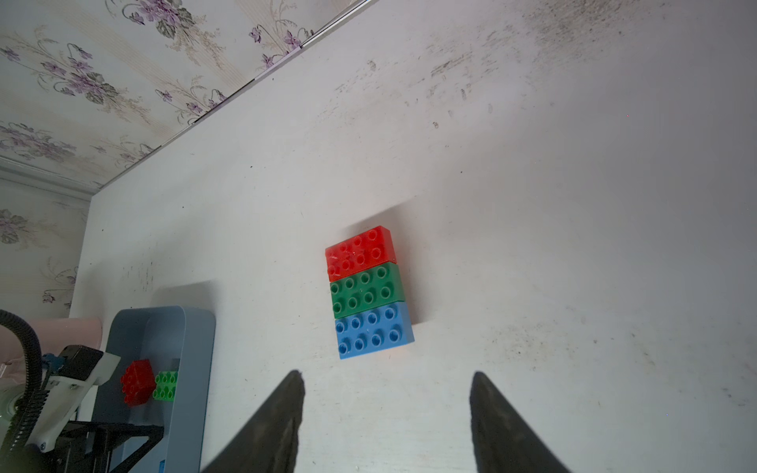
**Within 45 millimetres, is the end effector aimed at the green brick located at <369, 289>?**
no

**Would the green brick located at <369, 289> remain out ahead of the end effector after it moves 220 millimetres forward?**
no

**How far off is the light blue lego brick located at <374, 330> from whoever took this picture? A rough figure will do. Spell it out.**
two hundred nineteen millimetres

